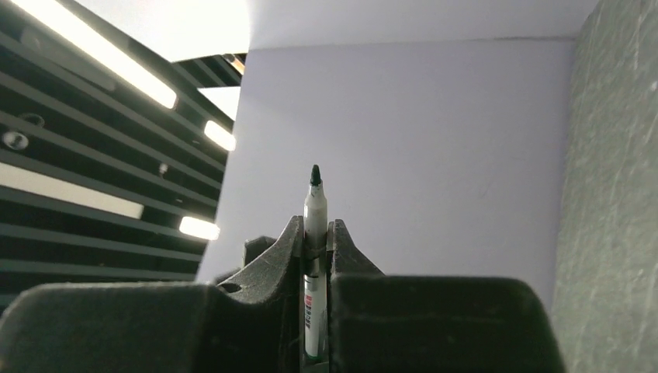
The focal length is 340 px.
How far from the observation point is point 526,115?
30.23 inches

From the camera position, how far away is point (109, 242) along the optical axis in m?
2.111

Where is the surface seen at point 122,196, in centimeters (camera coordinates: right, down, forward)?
(-130.7, 6.8, 205.8)

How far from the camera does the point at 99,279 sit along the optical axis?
214.6cm

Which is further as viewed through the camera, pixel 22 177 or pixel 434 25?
pixel 22 177

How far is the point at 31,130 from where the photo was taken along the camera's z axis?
5.253 feet

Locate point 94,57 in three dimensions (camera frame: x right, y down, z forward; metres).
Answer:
(-1.186, -0.629, 1.640)

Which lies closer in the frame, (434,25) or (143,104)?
(434,25)

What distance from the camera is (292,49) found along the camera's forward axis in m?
1.011

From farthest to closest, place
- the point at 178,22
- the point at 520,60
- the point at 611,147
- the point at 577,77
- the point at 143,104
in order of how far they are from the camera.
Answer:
the point at 143,104
the point at 178,22
the point at 520,60
the point at 577,77
the point at 611,147

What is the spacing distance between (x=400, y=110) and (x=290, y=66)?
1.199ft

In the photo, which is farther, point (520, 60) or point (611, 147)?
point (520, 60)

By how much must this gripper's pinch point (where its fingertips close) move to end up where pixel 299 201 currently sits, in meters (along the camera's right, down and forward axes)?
(-0.090, 0.025, 0.749)

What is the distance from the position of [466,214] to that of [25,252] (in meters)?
2.197

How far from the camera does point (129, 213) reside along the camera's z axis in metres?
2.125

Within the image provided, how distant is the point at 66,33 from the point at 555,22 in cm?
190.2

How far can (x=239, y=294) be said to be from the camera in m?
0.071

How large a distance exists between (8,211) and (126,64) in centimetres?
91.9

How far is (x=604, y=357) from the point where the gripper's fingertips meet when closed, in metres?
0.502

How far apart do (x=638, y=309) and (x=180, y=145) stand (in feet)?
8.184

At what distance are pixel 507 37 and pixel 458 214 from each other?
45.0 centimetres

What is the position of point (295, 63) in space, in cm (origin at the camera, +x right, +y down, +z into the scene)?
(-11.8, -35.9, 99.4)

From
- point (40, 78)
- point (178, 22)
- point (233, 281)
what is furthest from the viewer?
point (40, 78)

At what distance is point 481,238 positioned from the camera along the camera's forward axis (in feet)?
2.434

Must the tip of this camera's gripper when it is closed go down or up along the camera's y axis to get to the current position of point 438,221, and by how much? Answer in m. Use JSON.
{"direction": "down", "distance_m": 0.066}

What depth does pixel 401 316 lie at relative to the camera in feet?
0.108

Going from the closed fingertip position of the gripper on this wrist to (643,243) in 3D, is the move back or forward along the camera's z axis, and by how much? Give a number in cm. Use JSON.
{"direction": "forward", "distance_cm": 23.1}
